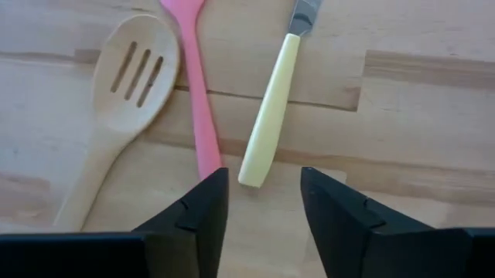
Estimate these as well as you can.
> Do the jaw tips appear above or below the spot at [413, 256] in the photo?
above
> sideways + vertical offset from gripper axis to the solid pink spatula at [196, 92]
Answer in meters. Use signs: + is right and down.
(-0.047, -0.021)
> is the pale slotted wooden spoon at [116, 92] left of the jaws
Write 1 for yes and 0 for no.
1
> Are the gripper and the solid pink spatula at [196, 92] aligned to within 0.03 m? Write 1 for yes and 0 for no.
0
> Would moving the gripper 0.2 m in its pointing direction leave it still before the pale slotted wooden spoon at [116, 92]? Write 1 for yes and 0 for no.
0
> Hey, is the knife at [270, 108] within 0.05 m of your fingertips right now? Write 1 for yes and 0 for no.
0
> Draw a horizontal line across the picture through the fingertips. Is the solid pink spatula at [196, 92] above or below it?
above
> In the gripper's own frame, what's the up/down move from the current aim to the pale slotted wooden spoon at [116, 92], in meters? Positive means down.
-0.020
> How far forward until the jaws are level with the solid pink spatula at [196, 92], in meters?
0.088
